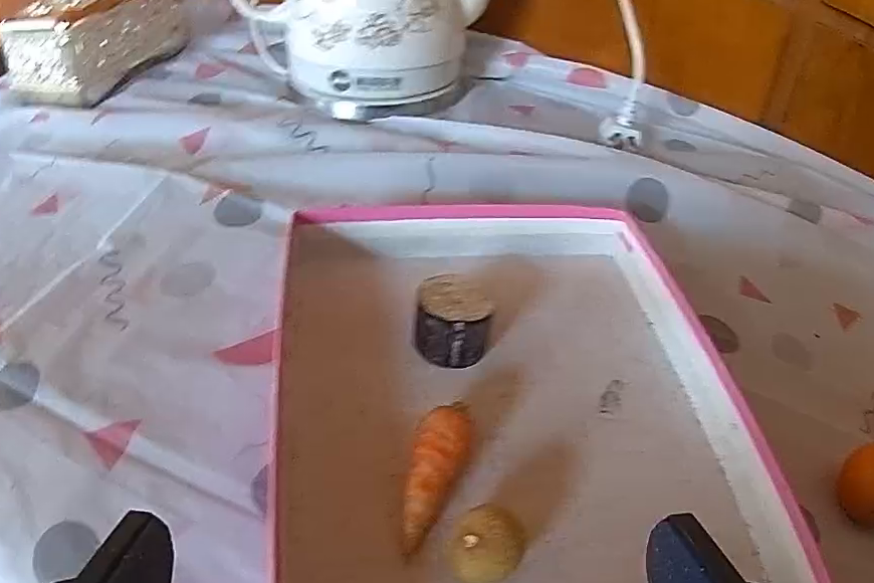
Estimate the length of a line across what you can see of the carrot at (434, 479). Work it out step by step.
Physical size ≈ 5.1 cm
Opposite edges: (424, 538), (449, 404)
Size in pixels = √((449 − 424)² + (538 − 404)²) = 136 px
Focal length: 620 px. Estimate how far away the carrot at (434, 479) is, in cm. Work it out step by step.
Distance = focal length × physical size / size in pixels = 620 × 5.1 / 136 = 23.2 cm
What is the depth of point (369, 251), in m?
0.33
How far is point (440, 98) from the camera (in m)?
0.49
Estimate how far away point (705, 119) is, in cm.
48.4
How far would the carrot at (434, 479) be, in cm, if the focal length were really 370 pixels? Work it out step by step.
Distance = focal length × physical size / size in pixels = 370 × 5.1 / 136 = 13.9 cm
